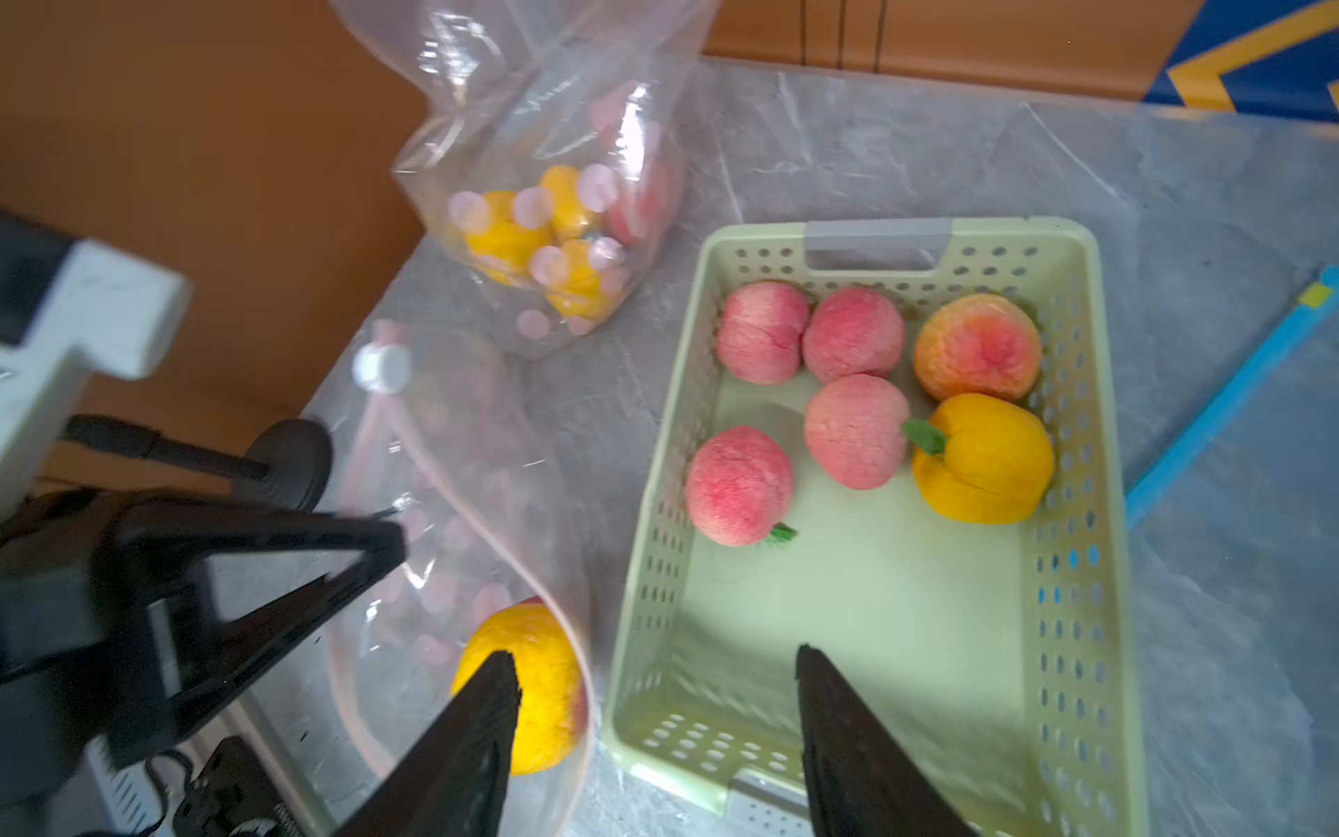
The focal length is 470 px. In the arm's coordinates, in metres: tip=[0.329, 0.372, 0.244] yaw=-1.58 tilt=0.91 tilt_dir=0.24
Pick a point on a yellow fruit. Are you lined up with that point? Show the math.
Yellow fruit: at (983, 466)
Where the gripper would land, going straight down: (768, 645)
Error right in the picture ≈ 0.121 m
Error up in the picture ≈ 0.081 m
Picture right, in the arm's axes = (cos(yaw), sin(yaw)) = (cos(-1.58), sin(-1.58)) = (-0.009, -1.000)
Picture up, in the arm's axes = (-sin(yaw), cos(yaw)) = (1.000, -0.009)
Move = error right × picture right + error up × picture up = 0.121 × (-0.009, -1.000) + 0.081 × (1.000, -0.009) = (0.080, -0.122) m
New position = tip + move = (0.329, 0.372) + (0.080, -0.122) = (0.409, 0.250) m
Length of the move = √(0.080² + (-0.122)²) = 0.146 m
Lined up (within 0.02 m)? 0.146 ≥ 0.02, so no
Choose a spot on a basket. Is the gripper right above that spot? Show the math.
Basket: at (973, 626)
Where the gripper would land, going straight down: (768, 645)
Error right in the picture ≈ 0.115 m
Error up in the picture ≈ 0.011 m
Picture right, in the arm's axes = (cos(yaw), sin(yaw)) = (cos(-1.58), sin(-1.58)) = (-0.009, -1.000)
Picture up, in the arm's axes = (-sin(yaw), cos(yaw)) = (1.000, -0.009)
Move = error right × picture right + error up × picture up = 0.115 × (-0.009, -1.000) + 0.011 × (1.000, -0.009) = (0.010, -0.115) m
New position = tip + move = (0.329, 0.372) + (0.010, -0.115) = (0.339, 0.257) m
Length of the move = √(0.010² + (-0.115)²) = 0.115 m
Lined up (within 0.02 m)? 0.115 ≥ 0.02, so no
